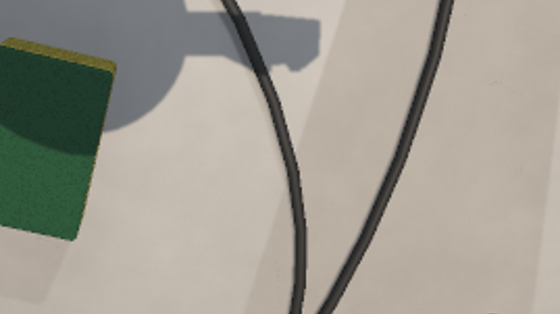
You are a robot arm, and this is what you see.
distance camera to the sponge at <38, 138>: 37.6 cm
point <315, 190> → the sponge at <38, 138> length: 15.9 cm
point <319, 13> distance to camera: 41.4 cm
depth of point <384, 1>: 41.7 cm
